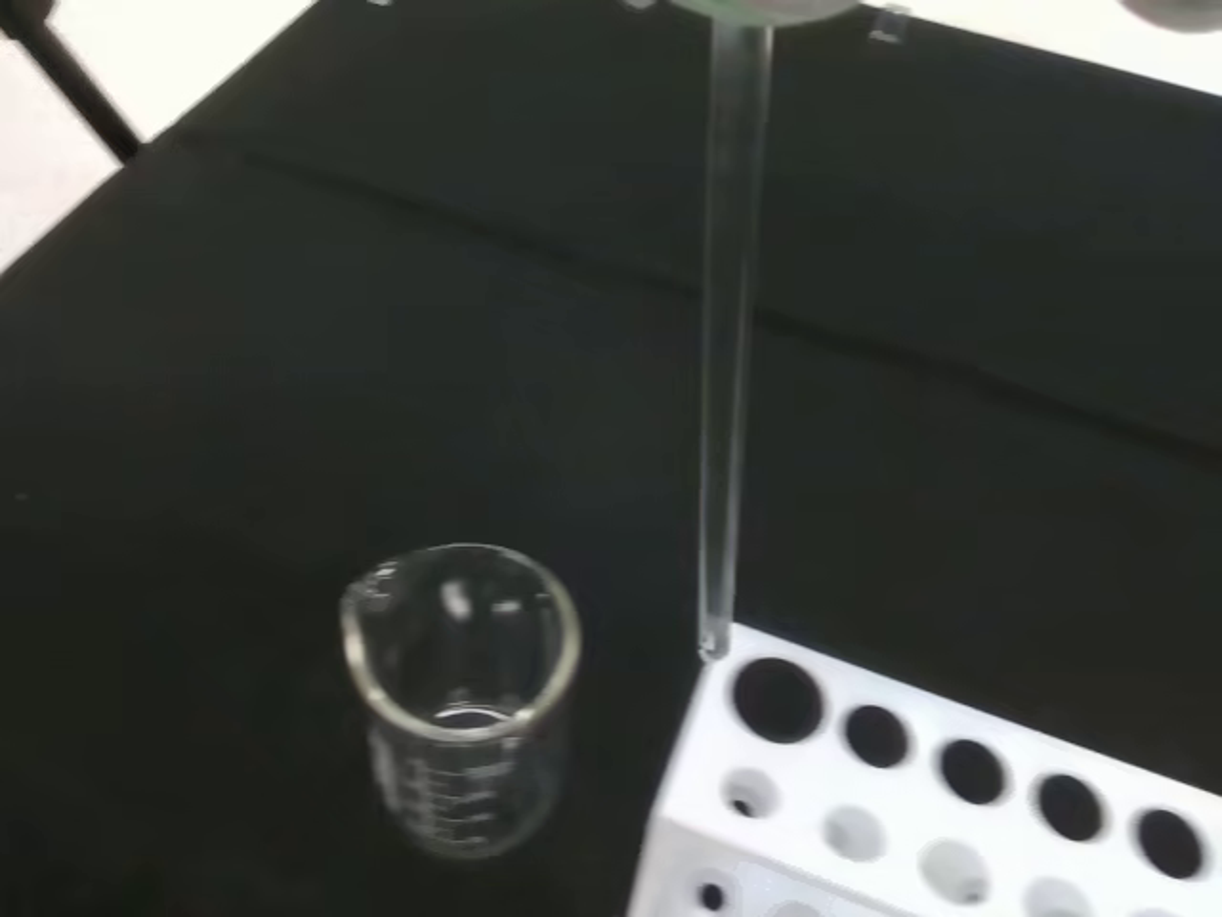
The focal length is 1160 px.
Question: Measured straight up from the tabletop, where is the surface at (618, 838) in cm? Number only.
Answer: 0.0

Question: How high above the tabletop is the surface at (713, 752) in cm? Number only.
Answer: 8.8

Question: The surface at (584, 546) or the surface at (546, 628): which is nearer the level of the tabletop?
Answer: surface at (584, 546)

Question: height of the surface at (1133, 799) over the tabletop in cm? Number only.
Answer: 8.6

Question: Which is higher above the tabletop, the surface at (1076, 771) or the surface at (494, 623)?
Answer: surface at (1076, 771)

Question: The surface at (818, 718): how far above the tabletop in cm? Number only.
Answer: 8.6

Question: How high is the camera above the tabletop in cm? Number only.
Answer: 40.2

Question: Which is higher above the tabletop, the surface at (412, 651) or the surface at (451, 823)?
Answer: surface at (412, 651)

